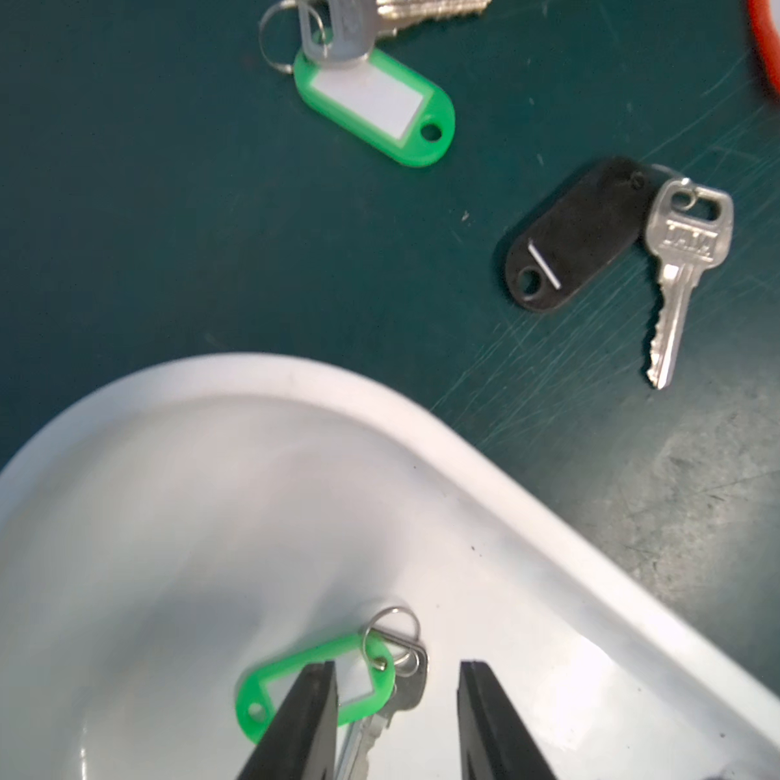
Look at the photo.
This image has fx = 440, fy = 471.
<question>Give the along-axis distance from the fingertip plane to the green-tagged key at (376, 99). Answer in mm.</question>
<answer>78 millimeters.</answer>
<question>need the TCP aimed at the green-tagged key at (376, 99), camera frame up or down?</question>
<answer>Up, as the camera sees it.</answer>
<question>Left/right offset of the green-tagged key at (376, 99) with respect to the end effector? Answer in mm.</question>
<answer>Roughly 6 millimeters left.</answer>
